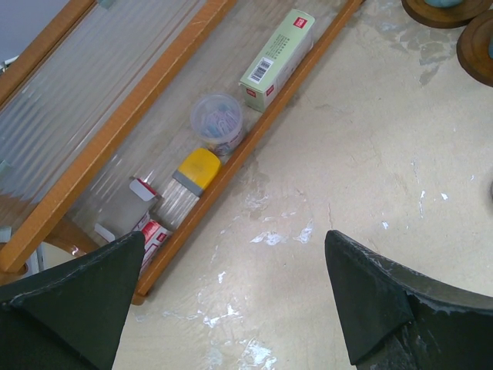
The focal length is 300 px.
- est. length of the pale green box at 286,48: 13 cm.
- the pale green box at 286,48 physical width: 5 cm.
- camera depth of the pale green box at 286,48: 34 cm.
